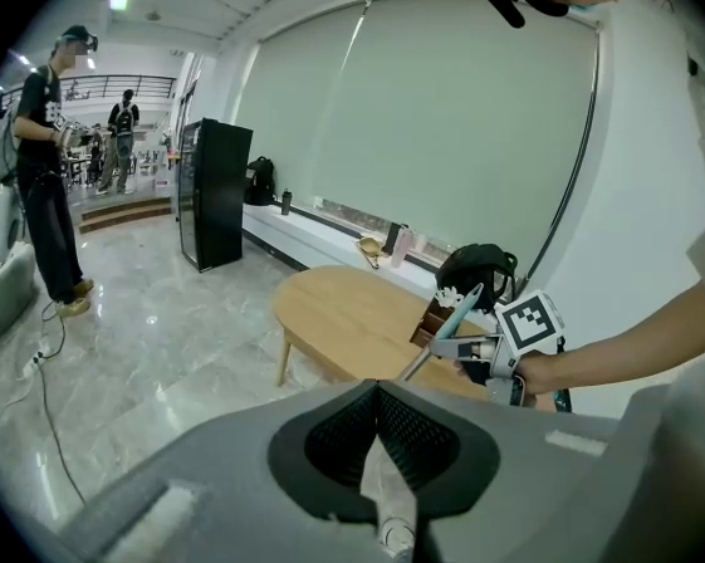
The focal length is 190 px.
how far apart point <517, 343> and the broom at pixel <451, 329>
Around 12.6 cm.
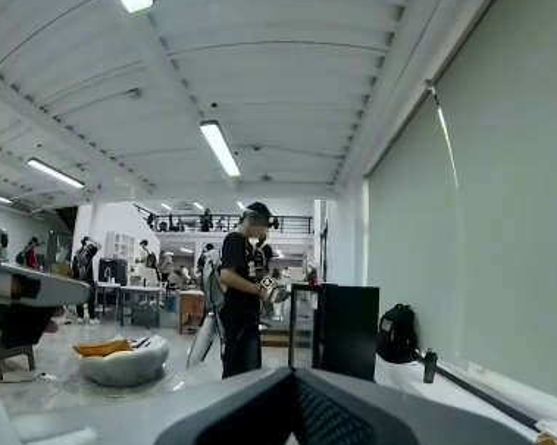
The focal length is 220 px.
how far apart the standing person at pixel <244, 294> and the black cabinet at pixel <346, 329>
Around 66.9 cm.
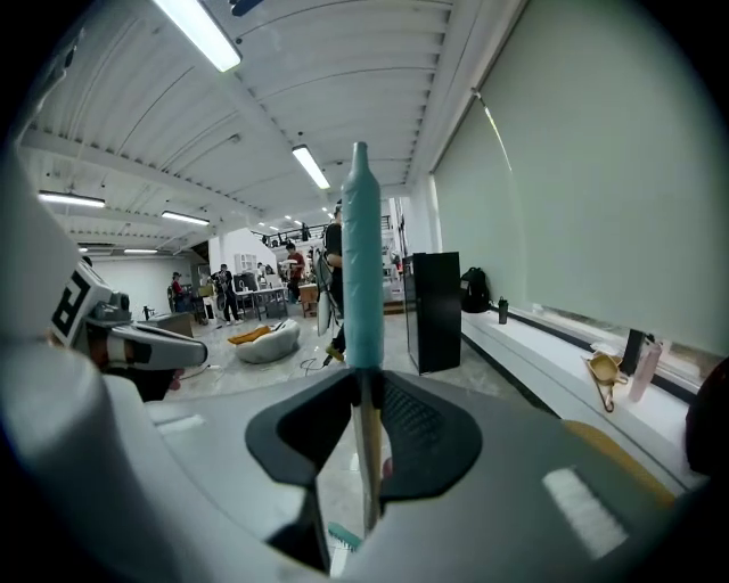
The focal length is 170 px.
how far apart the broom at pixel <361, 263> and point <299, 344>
Around 267.2 cm.
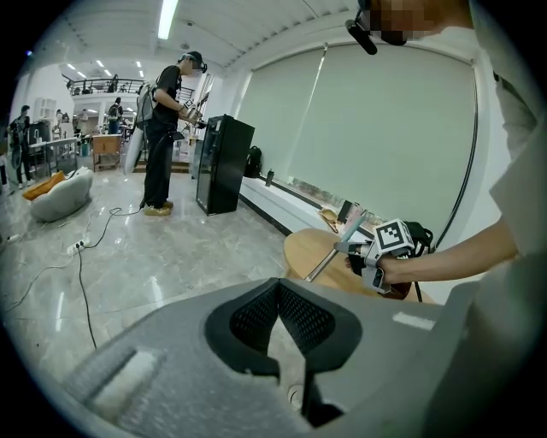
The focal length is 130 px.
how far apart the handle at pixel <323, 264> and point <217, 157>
Around 125.5 cm.
